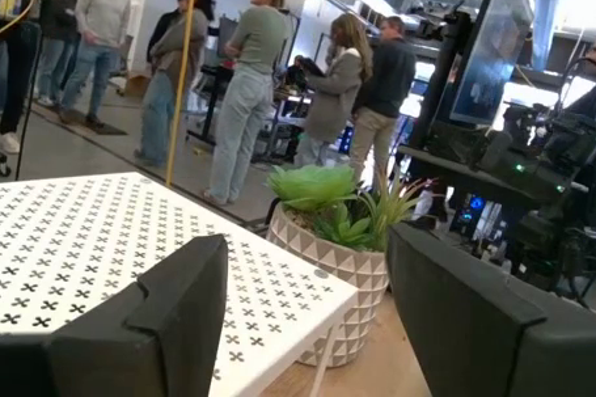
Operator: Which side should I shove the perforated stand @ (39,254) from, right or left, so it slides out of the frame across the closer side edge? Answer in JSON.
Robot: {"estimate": "right"}
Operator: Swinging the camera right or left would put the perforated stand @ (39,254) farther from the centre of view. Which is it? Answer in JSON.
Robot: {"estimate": "right"}
